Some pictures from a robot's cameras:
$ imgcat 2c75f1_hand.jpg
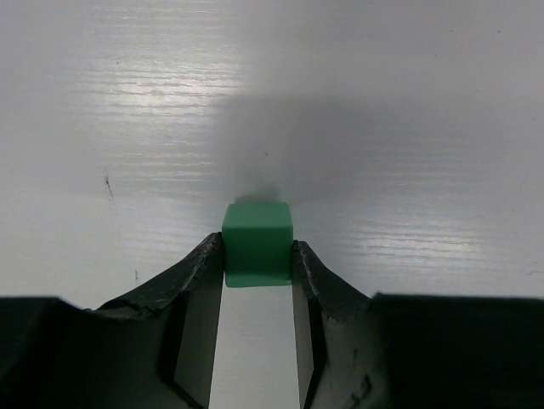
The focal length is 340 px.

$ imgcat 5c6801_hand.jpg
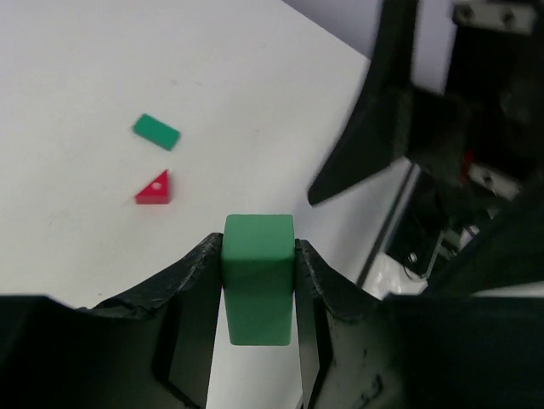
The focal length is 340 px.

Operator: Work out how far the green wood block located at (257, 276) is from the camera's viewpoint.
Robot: 13.6cm
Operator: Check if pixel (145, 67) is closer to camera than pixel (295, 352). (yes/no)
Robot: No
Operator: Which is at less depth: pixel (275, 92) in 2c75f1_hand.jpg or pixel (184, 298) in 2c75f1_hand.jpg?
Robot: Pixel (184, 298) in 2c75f1_hand.jpg
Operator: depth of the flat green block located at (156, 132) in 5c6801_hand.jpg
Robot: 47.8cm
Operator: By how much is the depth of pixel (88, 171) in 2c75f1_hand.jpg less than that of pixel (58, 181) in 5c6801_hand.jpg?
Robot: 27.1cm
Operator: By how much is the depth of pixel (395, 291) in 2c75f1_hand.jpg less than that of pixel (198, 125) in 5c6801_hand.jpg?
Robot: 31.7cm
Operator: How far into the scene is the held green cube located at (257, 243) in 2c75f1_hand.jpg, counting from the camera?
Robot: 14.2cm
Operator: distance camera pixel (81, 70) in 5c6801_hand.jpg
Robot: 49.6cm
